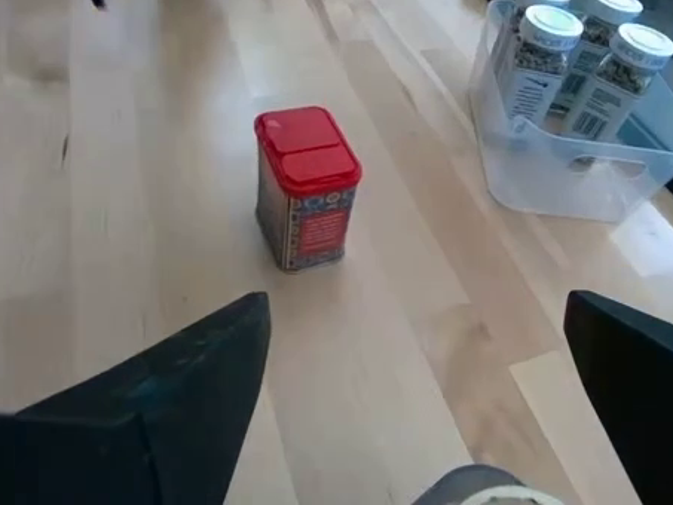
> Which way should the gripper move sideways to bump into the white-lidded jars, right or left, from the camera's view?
right
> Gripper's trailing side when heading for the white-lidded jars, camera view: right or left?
left
